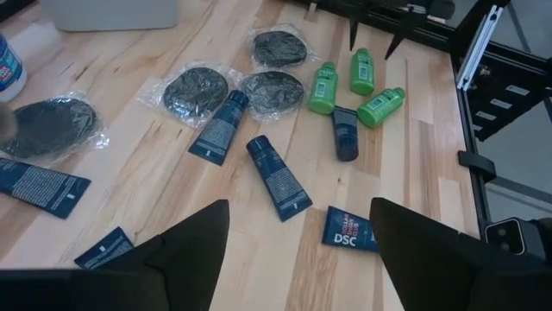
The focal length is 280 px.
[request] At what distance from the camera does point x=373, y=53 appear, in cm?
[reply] 54.0 centimetres.
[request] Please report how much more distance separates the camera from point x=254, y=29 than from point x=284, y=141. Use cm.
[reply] 11.9 centimetres.
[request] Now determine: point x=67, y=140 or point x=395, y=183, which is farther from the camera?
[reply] Point x=395, y=183.
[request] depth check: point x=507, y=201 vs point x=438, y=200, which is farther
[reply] Point x=507, y=201.
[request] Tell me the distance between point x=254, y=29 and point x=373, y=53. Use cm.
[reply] 23.4 centimetres.
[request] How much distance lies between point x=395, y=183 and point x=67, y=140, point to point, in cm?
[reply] 41.2 centimetres.
